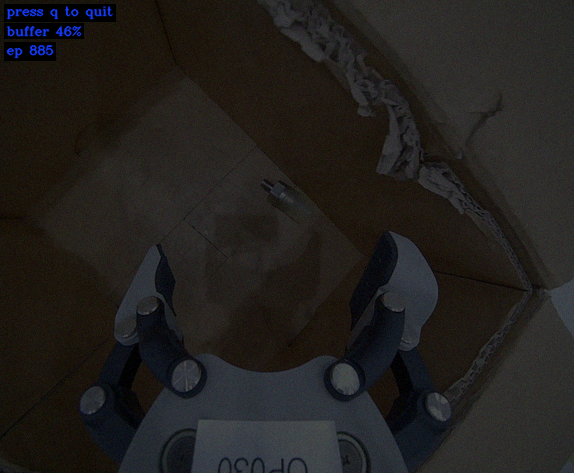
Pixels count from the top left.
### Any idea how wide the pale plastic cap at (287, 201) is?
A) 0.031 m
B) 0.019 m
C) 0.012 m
A) 0.031 m

